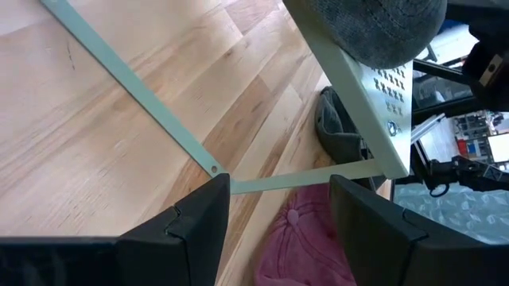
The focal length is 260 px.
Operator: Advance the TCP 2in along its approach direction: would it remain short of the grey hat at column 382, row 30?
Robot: No
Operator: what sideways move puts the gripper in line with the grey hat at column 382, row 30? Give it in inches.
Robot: Right by 2in
